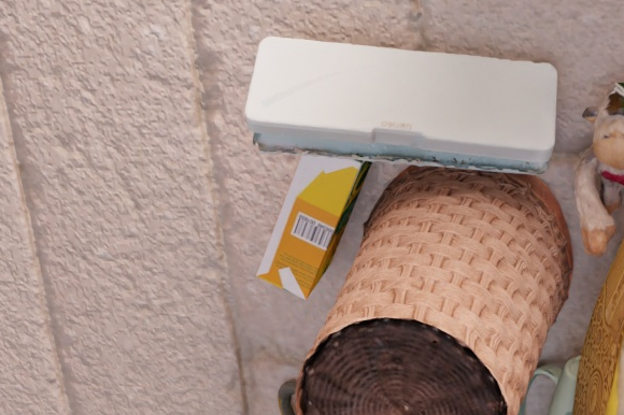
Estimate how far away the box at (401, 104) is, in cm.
64.2
